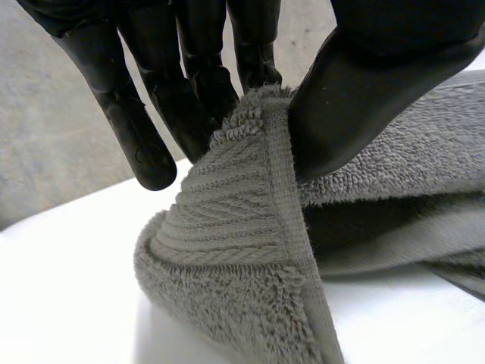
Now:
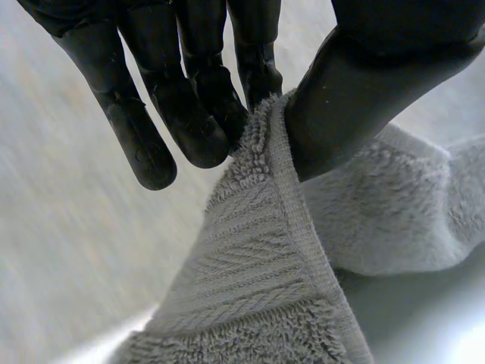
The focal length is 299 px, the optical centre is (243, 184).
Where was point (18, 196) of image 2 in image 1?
[31, 51]
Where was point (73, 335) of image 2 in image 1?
[91, 178]
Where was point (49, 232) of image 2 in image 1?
[62, 88]
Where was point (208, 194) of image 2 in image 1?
hidden
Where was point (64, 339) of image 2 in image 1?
[84, 180]
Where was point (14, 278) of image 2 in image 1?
[39, 126]
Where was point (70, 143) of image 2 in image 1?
out of view
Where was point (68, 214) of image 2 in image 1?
[78, 74]
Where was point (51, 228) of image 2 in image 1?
[63, 85]
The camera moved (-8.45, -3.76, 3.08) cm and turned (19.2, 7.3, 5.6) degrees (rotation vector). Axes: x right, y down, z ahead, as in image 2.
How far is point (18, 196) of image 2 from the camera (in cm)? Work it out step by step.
In image 1: (31, 51)
Lens distortion: small
Without the rotation = (31, 51) rotated by (-19.2, -7.3, -5.6) degrees = (-20, 174)
Shift in x = -20 - 18 = -38 px
Pixels from centre = -20 - 243 = -263 px
Depth = (focal length * move right - pixels from centre * move ahead) / shift = (299 * (-8.45) - (-263) * 3.08) / (-38) = (-2526.55 - (-810.04)) / (-38) = -1716.51 / (-38) = 45.2 cm
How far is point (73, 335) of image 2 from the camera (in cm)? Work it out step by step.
In image 1: (91, 178)
Lens distortion: small
Without the rotation = (91, 178) rotated by (-19.2, -7.3, -5.6) degrees = (33, 305)
Shift in x = 33 - 73 = -40 px
Pixels from centre = 33 - 243 = -210 px
Depth = (focal length * move right - pixels from centre * move ahead) / shift = (299 * (-8.45) - (-210) * 3.08) / (-40) = (-2526.55 - (-646.8)) / (-40) = -1879.75 / (-40) = 47.0 cm
